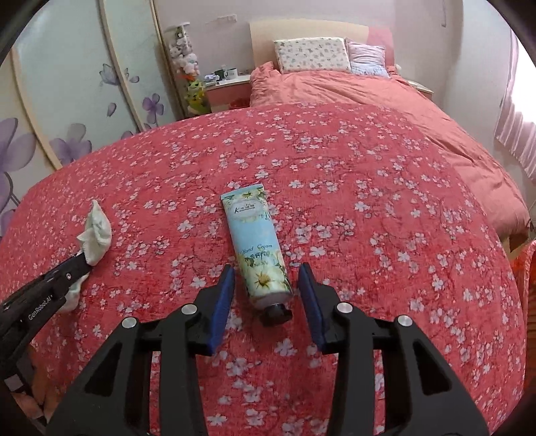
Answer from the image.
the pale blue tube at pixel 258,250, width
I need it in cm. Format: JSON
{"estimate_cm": 2.7}
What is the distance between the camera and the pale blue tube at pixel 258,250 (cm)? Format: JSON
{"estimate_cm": 11.9}
